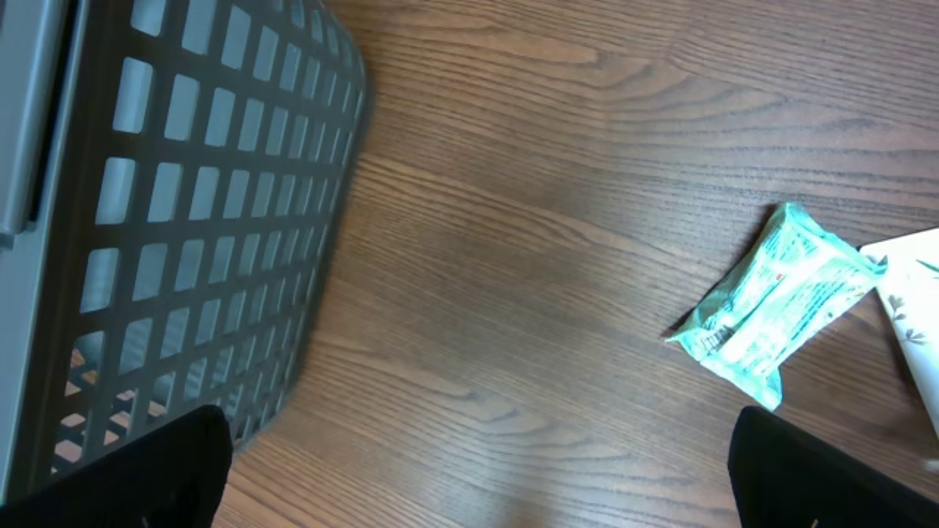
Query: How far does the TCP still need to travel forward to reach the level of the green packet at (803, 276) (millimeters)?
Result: 205mm.
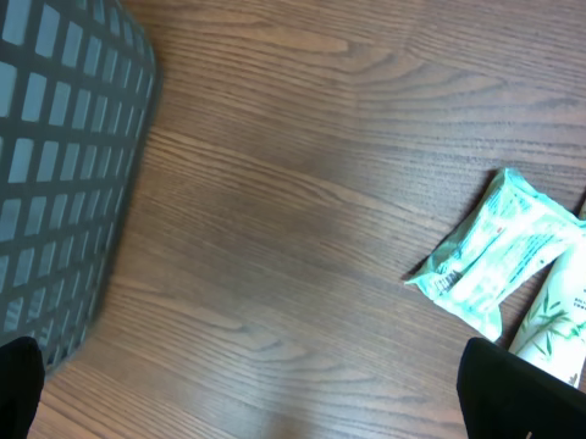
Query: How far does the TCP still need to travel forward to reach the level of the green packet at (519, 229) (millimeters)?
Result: 205mm.
